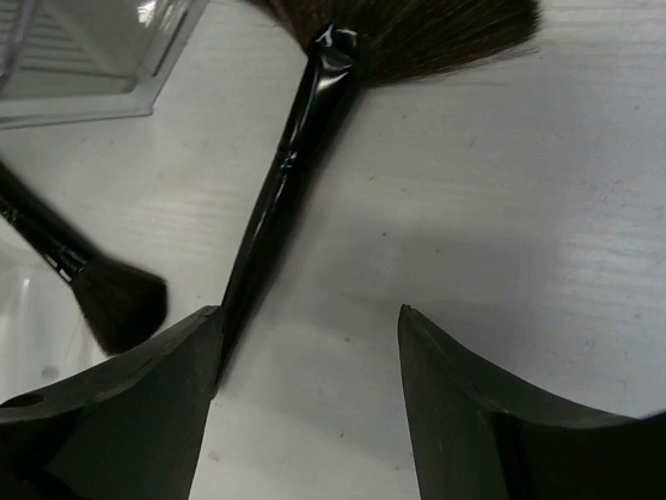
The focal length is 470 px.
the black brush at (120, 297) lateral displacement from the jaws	7.9 cm to the left
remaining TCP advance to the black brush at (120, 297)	2.9 cm
